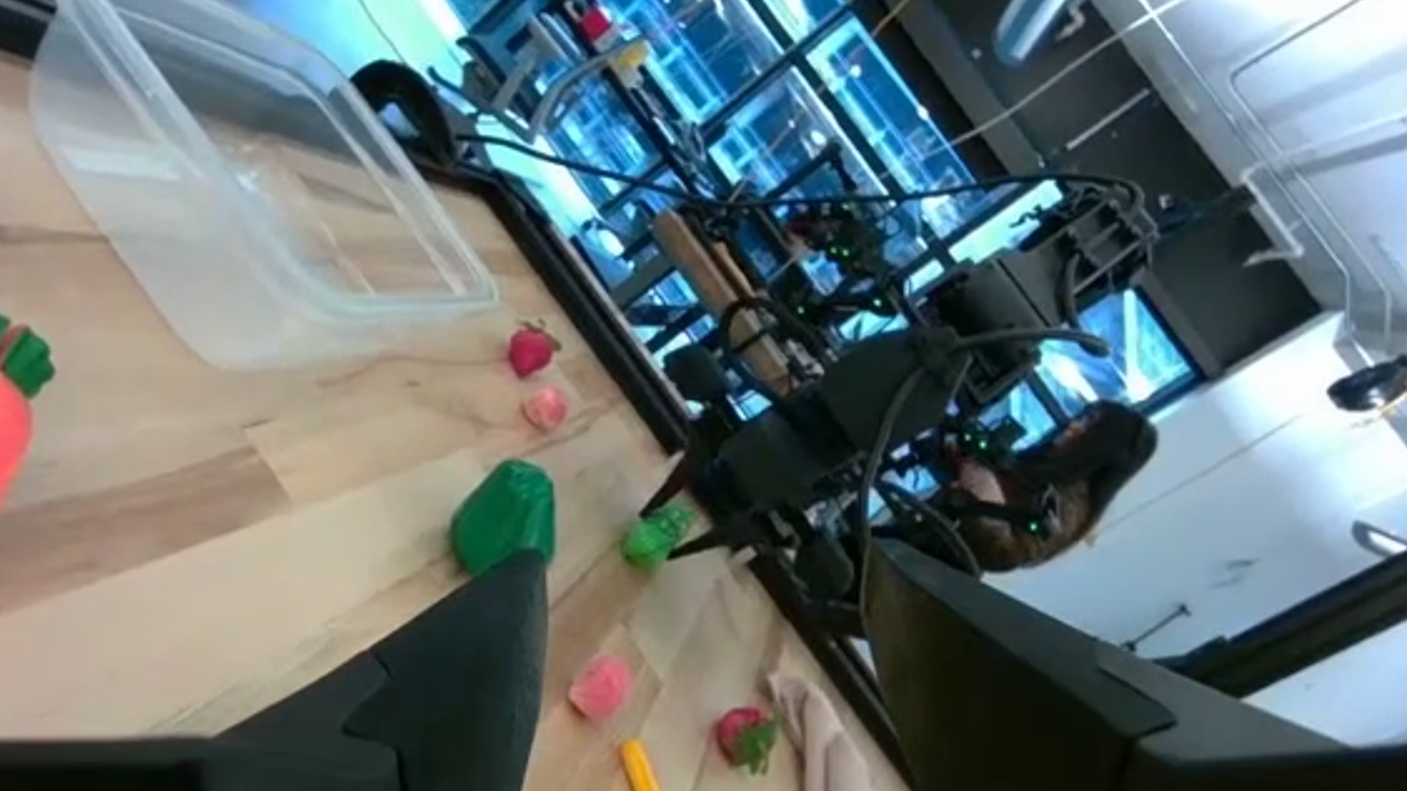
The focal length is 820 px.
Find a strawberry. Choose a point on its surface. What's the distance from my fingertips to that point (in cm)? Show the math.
Where the fingertips would meet: at (700, 581), depth ≈ 11.0 cm
Strawberry: at (744, 732), depth ≈ 48.3 cm
Forward = object depth − fingertip depth = 48.3 − 11.0 = 37.3 cm
Right of the fingertips ≈ 6.1 cm
Down from the fingertips ≈ 15.6 cm
Distance = √(forward² + right² + down²) = √(37.3² + 6.1² + 15.6²) = 40.9 cm
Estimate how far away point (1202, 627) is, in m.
3.980
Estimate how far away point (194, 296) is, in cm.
30.1
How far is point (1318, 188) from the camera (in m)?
3.488
